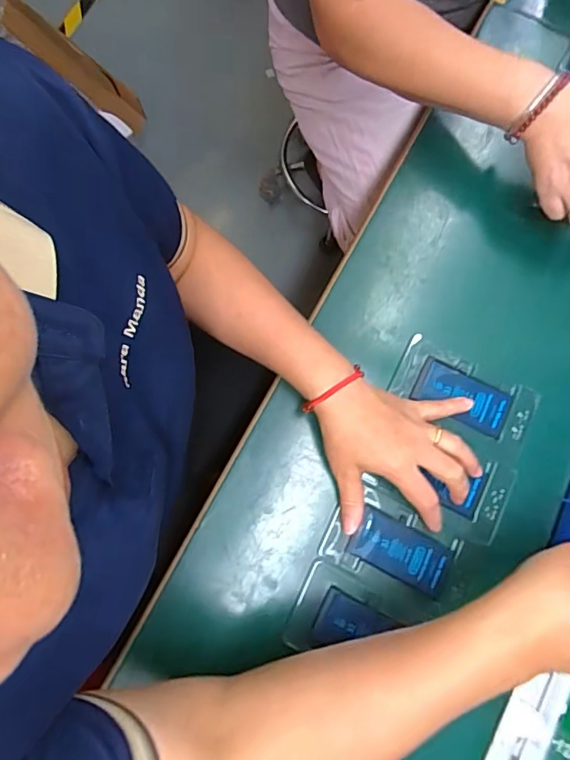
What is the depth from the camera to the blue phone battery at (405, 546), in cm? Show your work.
Opposite edges: (353, 535), (443, 582)
Real span parallel to the image plane ≈ 8.9 cm
Span in pixels = √((443 - 353)² + (582 - 535)²) = 102 px
Focal length ≈ 520 px
Depth = focal length × real span / span in pixels = 520 × 8.9 / 102 = 45.4 cm
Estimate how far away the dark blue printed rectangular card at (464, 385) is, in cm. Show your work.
Opposite edges: (418, 376), (506, 419)
Real span parallel to the image plane ≈ 9.2 cm
Span in pixels = √((506 - 418)² + (419 - 376)²) = 98 px
Depth = focal length × real span / span in pixels = 520 × 9.2 / 98 = 48.8 cm
